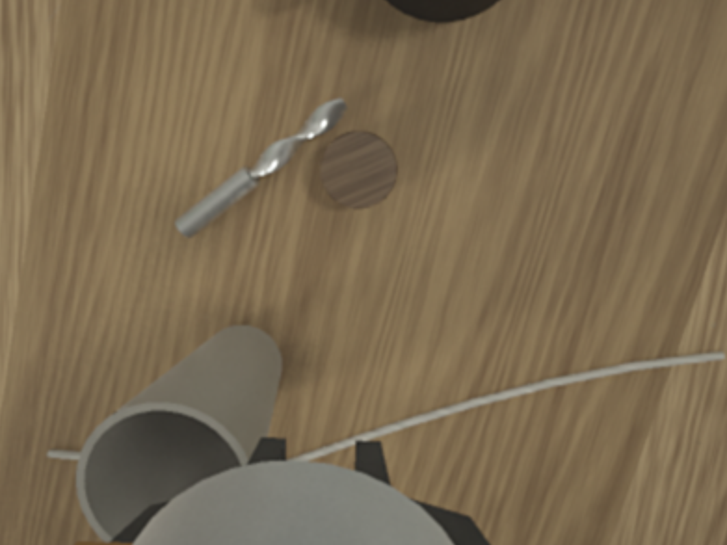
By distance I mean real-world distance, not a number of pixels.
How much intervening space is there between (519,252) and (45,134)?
0.27 m

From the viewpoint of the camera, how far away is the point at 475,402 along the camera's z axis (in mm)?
287

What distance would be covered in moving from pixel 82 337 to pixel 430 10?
26.2 centimetres

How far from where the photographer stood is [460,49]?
24.5 cm

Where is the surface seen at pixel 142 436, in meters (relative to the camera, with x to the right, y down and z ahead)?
(-0.097, 0.070, 0.220)

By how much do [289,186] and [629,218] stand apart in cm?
18.6

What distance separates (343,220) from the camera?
26.7cm

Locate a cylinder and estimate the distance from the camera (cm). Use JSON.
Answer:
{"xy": [357, 170], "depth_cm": 22.2}

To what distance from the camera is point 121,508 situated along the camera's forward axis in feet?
0.65

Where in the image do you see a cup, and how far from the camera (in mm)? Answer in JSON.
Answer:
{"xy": [179, 441], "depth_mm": 241}

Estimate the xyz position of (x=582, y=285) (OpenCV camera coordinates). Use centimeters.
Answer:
(12.1, 0.6, 27.4)

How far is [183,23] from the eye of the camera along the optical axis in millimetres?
243

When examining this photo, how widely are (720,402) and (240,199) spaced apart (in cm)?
29.4

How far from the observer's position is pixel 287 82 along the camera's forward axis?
9.84 inches

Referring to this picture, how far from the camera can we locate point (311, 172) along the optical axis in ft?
0.86

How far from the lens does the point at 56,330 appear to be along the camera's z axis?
0.934ft
